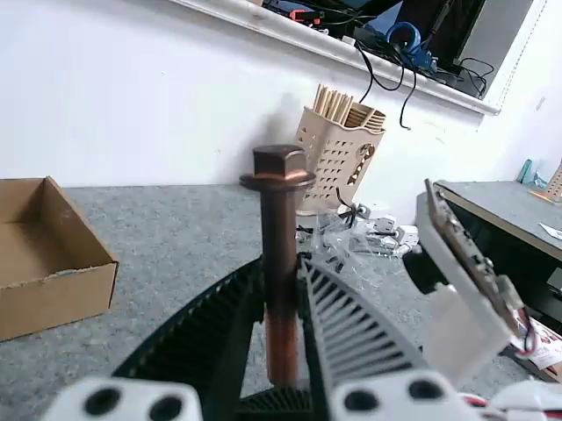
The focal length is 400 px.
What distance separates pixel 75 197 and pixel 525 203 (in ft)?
4.520

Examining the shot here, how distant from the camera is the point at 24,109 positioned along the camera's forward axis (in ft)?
1.345

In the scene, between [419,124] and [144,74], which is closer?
[144,74]

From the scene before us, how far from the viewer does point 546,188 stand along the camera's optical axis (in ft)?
5.486

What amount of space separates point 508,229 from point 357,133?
0.608m

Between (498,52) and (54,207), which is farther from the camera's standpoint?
(498,52)

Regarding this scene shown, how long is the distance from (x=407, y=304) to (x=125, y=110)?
440mm

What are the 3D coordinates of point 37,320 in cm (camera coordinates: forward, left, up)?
(27.5, 16.9, -7.7)

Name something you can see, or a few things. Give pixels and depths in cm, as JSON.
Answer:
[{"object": "copper bolt", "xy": [280, 238], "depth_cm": 11.8}]

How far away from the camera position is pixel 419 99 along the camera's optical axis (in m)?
0.921

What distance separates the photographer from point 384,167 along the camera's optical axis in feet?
3.157

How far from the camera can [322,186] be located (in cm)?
67.1

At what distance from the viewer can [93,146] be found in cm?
48.1

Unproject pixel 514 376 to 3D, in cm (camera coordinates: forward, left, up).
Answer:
(46.3, -27.2, -19.5)

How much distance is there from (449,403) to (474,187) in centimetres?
140.6

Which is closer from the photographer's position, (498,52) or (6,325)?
(6,325)

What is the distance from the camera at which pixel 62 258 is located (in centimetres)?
35.8

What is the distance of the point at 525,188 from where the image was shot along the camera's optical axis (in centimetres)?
169.9
